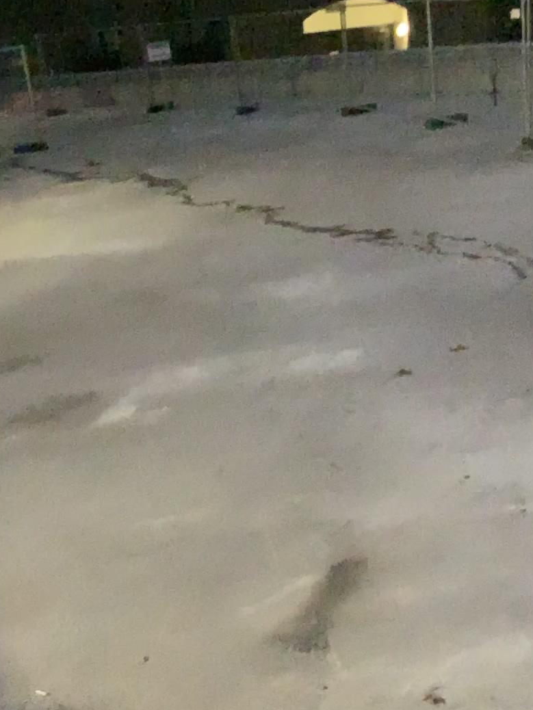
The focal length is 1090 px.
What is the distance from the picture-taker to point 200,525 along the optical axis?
186 inches

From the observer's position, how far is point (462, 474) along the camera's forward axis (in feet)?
16.1

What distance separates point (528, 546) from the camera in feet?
14.0

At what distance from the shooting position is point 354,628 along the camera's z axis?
12.7ft

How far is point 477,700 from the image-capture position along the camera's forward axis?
3.42 meters

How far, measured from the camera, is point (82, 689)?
3.68 metres

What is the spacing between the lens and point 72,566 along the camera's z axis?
4488 mm
